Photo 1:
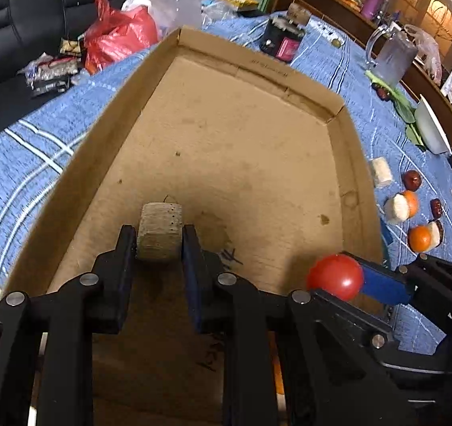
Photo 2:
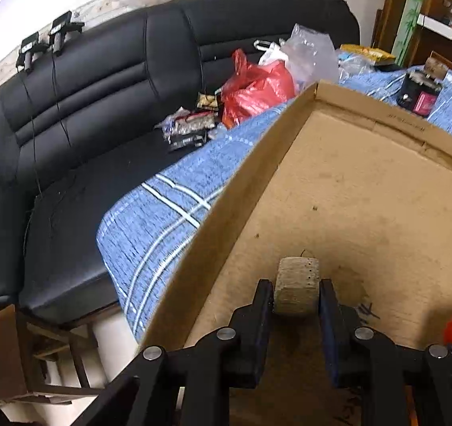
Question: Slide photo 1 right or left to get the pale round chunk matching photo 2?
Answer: Right.

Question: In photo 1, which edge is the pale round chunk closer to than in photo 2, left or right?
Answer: Left.

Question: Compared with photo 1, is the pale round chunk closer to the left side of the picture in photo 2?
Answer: No.

